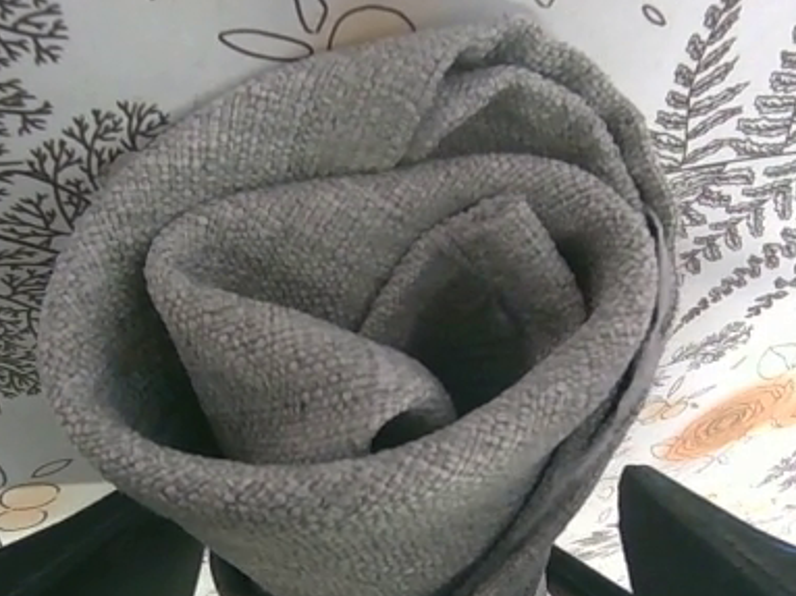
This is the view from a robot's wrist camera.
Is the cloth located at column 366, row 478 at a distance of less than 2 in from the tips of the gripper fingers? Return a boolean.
false

